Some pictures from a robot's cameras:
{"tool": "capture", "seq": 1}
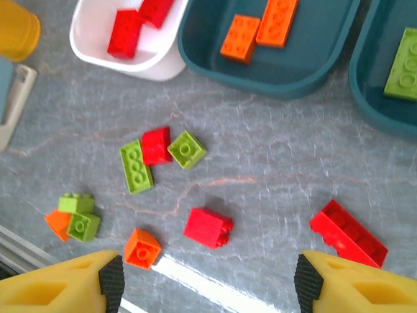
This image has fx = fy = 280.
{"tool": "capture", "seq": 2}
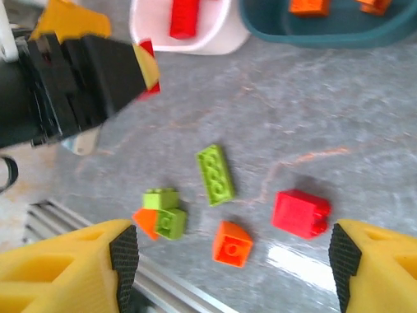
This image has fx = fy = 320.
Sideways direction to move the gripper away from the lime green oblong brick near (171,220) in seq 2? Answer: right
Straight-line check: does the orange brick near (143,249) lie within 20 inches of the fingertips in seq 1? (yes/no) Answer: yes
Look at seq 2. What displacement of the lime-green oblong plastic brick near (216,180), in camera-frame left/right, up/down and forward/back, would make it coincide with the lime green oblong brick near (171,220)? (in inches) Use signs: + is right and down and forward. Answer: [-2.2, +2.1, +1.1]
